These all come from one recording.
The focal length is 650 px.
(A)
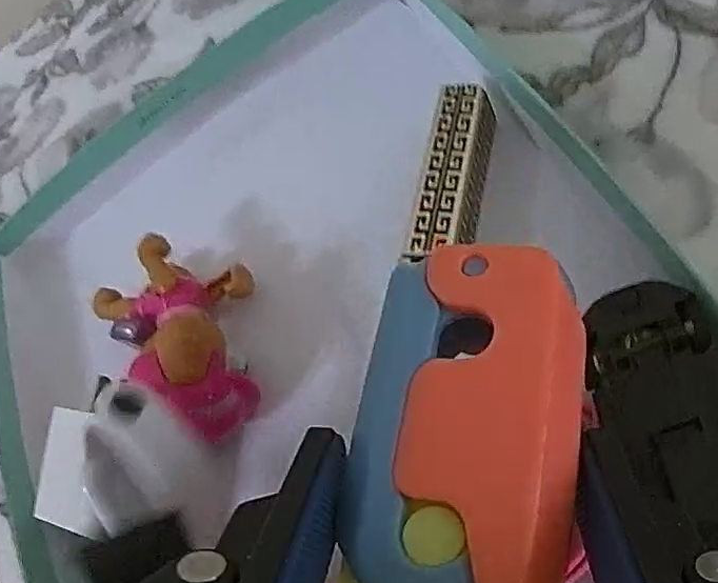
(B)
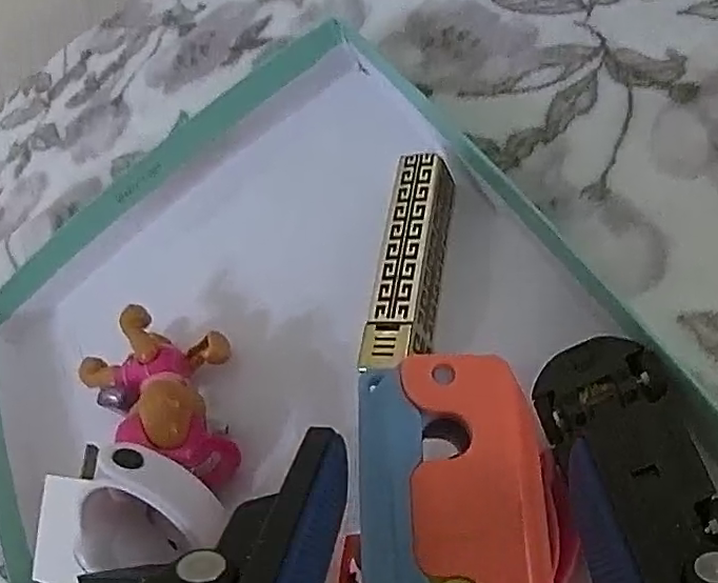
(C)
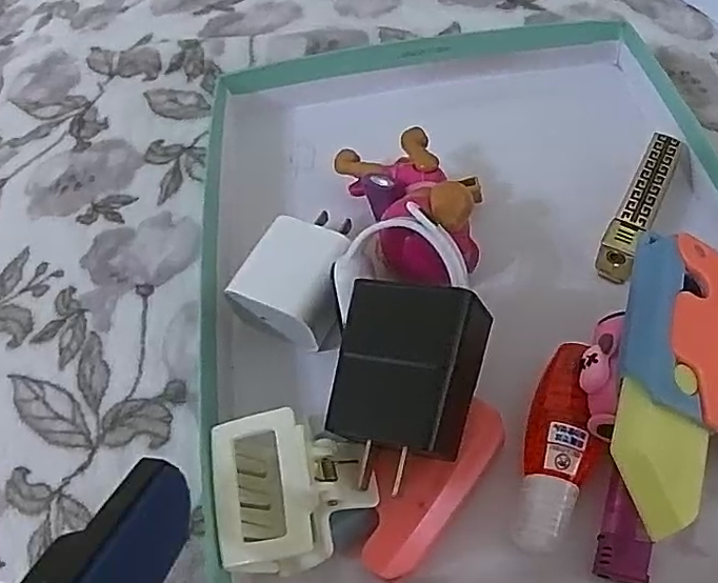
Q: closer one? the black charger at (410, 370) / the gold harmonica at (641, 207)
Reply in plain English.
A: Of the two, the black charger at (410, 370) and the gold harmonica at (641, 207), the one nearest the camera is the black charger.
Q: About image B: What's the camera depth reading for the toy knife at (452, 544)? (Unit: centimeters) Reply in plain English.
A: The camera depth at the toy knife at (452, 544) is 12.8 centimetres.
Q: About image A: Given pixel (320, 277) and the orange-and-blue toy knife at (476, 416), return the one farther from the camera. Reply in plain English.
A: Of pixel (320, 277) and the orange-and-blue toy knife at (476, 416), the one farther from the camera is pixel (320, 277).
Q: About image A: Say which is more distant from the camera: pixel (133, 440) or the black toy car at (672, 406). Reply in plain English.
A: Of pixel (133, 440) and the black toy car at (672, 406), the one sitting further away is pixel (133, 440).
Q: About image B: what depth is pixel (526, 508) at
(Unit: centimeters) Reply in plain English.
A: The z-distance from the camera to pixel (526, 508) is 13.0 centimetres.
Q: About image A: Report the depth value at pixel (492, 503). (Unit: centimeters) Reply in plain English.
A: Seen from the camera, pixel (492, 503) lies at a depth of 10.2 centimetres.
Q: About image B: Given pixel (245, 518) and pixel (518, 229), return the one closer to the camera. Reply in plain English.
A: Comparing pixel (245, 518) with pixel (518, 229), the nearer to the camera is pixel (245, 518).
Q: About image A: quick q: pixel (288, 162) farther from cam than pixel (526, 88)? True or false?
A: true
